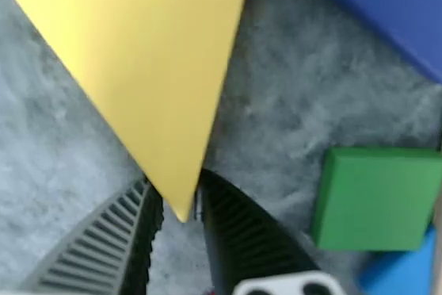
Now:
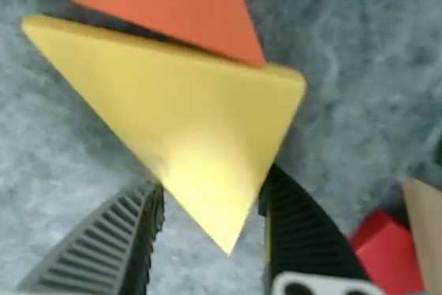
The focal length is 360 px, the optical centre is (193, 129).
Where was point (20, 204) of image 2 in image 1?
out of view
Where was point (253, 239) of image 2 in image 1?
hidden
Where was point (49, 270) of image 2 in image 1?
on the gripper
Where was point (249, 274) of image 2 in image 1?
out of view
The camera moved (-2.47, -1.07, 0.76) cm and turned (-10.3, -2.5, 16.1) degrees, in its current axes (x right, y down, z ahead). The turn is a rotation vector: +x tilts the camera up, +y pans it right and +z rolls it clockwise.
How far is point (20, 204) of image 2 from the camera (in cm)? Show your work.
In image 1: out of view, so can't triangulate
Depth by eye ≈ 11.1 cm
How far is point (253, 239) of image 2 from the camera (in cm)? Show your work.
In image 1: hidden, so can't triangulate
Depth by eye ≈ 12.8 cm
